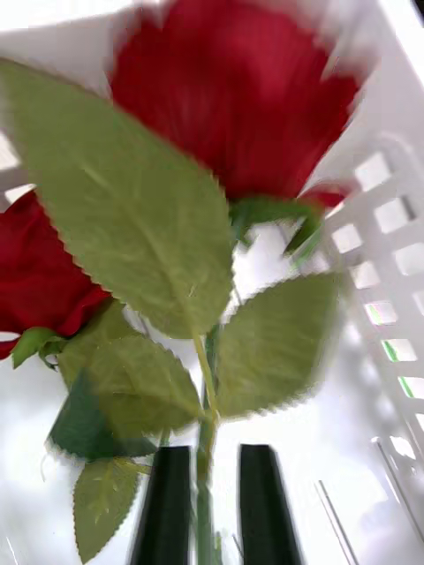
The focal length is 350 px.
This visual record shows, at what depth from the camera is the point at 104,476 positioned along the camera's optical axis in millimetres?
181

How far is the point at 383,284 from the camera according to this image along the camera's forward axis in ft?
0.67

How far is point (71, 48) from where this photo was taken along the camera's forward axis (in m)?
0.12

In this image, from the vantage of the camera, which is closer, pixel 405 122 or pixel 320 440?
pixel 405 122

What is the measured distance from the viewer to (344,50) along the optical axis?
0.17 meters

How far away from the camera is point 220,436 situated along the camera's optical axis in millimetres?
202

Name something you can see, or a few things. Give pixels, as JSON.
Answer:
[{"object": "red flower", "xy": [233, 98]}]

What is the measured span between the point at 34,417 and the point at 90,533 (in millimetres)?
66

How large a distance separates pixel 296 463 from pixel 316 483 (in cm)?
1.8

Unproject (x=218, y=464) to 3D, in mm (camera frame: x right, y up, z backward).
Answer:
(6, -105, -199)

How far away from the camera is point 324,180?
0.709 ft

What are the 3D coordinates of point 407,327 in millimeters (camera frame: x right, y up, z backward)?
(116, -25, -199)

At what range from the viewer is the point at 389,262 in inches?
7.67

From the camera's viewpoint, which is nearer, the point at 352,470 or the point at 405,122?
the point at 405,122

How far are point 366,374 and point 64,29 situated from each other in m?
0.24

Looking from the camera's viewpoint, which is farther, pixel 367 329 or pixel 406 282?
pixel 367 329

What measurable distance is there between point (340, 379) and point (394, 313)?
5.4 cm

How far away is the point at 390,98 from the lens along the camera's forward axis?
0.16 meters
